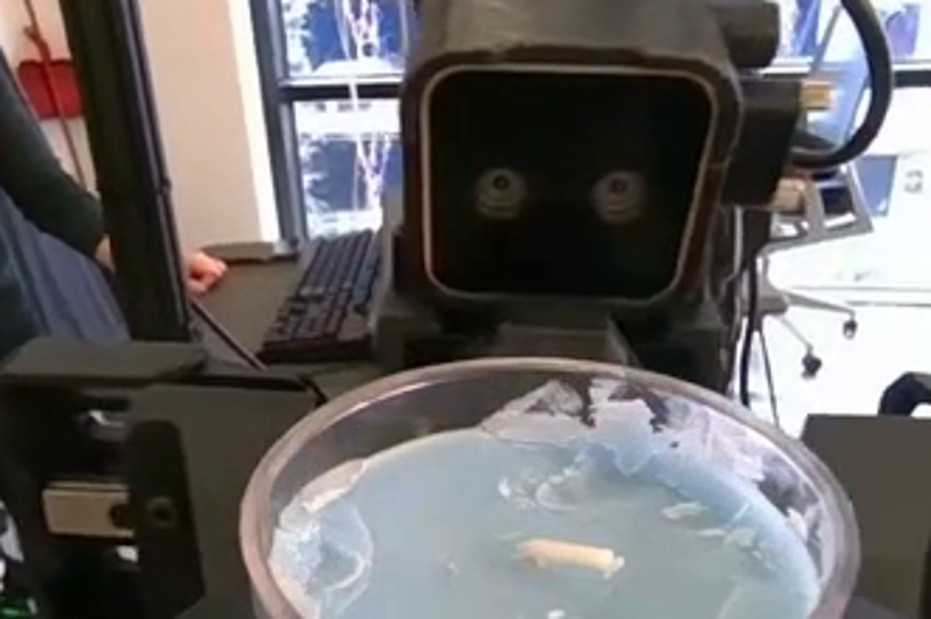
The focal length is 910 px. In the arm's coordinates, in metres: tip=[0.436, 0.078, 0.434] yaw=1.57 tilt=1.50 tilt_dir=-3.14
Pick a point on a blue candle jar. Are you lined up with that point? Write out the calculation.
Blue candle jar: pixel (552, 550)
Going straight down, the gripper lands at: (529, 583)
Error right in the picture ~ 0.000 m
Error up in the picture ~ -0.023 m, after correcting for the viewing angle (in raw pixels, the point is above the landing spot)
Picture right, in the arm's axes = (cos(yaw), sin(yaw)) = (cos(1.57), sin(1.57)) = (0.001, 1.000)
Picture up, in the arm's axes = (-sin(yaw), cos(yaw)) = (-1.000, 0.001)
Move = error right * picture right + error up * picture up = 0.000 * (0.001, 1.000) + (-0.023) * (-1.000, 0.001) = (0.023, 0.000) m
Target = tip + move = (0.436, 0.078) + (0.023, 0.000) = (0.459, 0.078) m
Length of the move = sqrt(0.023**2 + 0.000**2) = 0.023 m
Lined up (within 0.02 m)? 0.023 >= 0.02, so no
